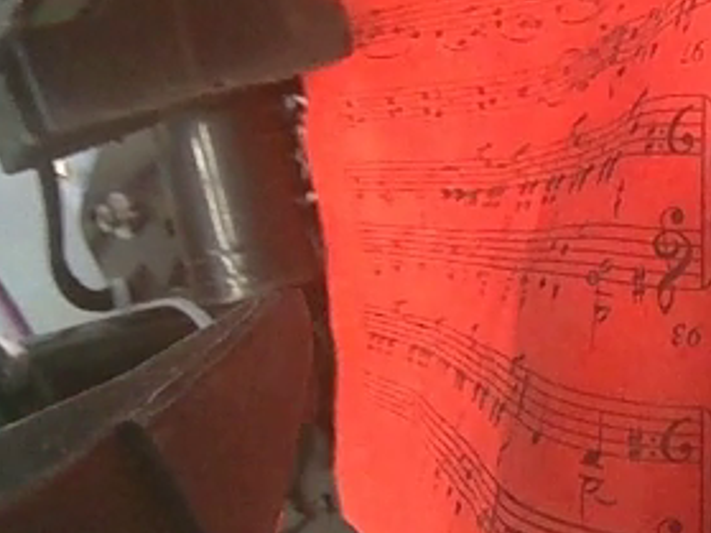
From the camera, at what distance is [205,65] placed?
0.25m

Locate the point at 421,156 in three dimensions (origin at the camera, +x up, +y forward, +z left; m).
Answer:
(0.025, 0.252, -0.016)

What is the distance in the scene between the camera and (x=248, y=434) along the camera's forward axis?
0.421 feet

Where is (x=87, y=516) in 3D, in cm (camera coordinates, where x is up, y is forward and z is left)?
(-1.9, 9.1, 1.9)

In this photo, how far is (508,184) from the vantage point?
229 mm

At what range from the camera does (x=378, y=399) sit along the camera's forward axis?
0.909ft

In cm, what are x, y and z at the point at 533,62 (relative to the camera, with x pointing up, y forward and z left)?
(4.0, 21.5, -3.5)

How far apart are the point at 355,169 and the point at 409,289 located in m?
0.03

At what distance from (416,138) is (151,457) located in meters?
0.16

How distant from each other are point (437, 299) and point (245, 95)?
0.08 m

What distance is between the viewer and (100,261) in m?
0.41

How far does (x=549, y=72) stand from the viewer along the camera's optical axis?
0.21 meters

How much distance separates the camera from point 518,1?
0.22 metres

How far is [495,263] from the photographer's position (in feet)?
0.77

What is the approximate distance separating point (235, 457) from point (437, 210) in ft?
0.44

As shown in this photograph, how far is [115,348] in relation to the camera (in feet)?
1.04
